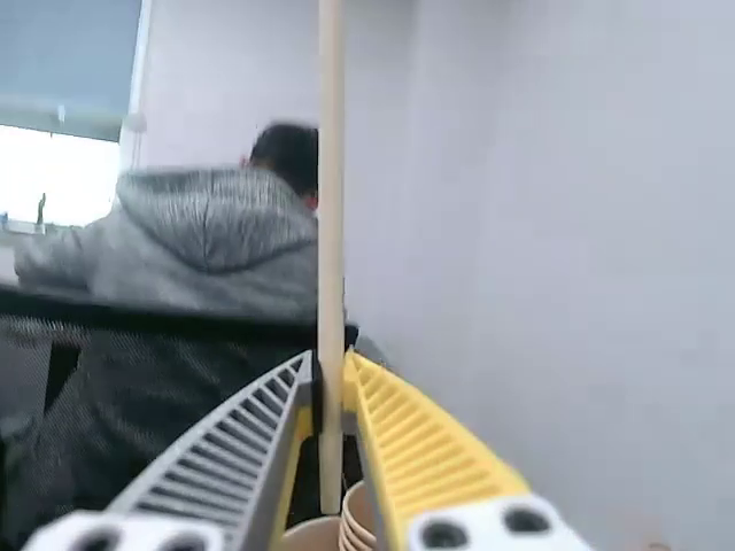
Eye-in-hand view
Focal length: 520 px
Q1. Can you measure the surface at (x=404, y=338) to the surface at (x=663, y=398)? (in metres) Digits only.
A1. 1.07

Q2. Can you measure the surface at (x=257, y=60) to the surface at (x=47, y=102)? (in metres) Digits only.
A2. 0.97

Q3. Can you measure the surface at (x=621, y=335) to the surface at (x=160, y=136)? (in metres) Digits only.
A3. 2.03

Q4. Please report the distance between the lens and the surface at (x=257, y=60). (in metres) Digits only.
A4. 2.29

